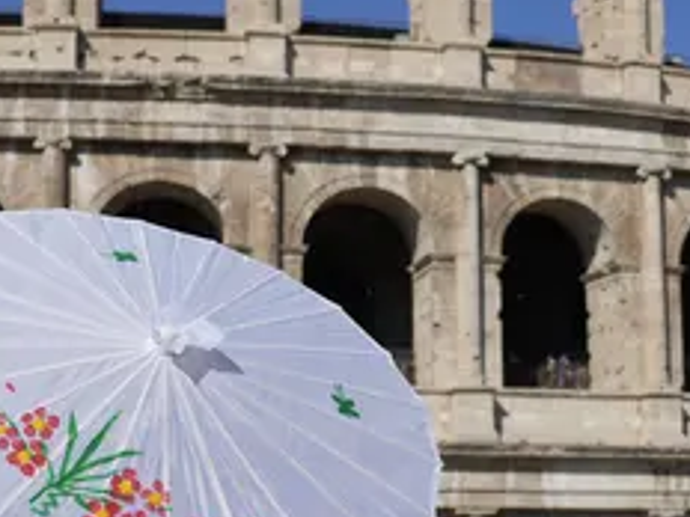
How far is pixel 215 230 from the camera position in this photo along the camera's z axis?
2216cm

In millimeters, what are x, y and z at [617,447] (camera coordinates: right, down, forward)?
(3420, 2370, 21198)

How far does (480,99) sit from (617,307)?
329 cm

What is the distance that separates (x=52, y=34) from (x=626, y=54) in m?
7.56

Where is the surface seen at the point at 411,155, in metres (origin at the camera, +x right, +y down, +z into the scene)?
(0.86, -1.30, 21.90)

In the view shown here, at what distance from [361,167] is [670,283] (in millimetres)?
4394

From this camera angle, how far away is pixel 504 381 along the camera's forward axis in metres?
23.4

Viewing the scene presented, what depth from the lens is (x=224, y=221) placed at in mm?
21410

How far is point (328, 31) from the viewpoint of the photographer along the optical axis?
23826mm

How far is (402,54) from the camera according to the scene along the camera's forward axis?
2229 cm

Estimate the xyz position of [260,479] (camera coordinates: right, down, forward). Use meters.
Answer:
(-0.16, 0.42, 3.23)

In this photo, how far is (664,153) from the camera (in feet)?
74.3

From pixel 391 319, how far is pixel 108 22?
5.81 meters

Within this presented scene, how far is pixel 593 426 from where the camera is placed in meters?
21.5

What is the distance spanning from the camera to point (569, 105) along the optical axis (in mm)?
22196

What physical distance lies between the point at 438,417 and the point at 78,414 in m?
18.3

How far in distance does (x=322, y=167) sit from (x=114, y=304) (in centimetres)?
1843

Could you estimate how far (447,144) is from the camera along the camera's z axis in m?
21.9
